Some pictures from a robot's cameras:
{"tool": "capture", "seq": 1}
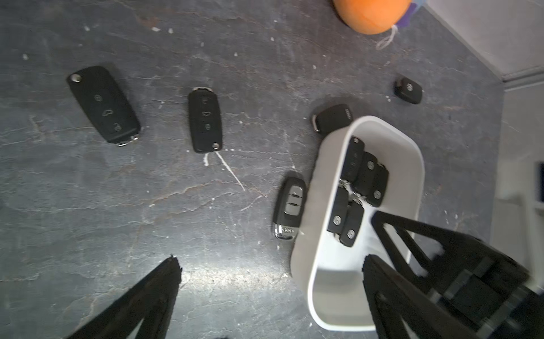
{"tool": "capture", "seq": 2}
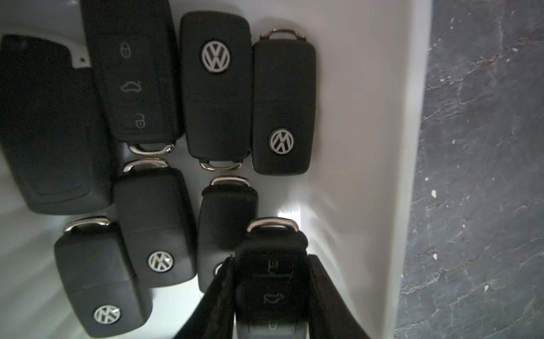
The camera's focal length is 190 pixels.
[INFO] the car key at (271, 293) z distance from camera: 71 mm.
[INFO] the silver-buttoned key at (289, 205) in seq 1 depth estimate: 253 mm.
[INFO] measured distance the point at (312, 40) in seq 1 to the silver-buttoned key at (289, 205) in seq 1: 230 mm.
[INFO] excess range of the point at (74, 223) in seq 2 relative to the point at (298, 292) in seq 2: 24 mm.
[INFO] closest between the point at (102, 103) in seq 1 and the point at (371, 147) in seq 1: The point at (102, 103) in seq 1.
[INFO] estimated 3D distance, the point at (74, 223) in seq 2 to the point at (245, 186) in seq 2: 87 mm.
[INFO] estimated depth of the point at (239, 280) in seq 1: 241 mm.
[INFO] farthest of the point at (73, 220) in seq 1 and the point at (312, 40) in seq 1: The point at (312, 40) in seq 1.
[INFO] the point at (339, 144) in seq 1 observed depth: 231 mm.
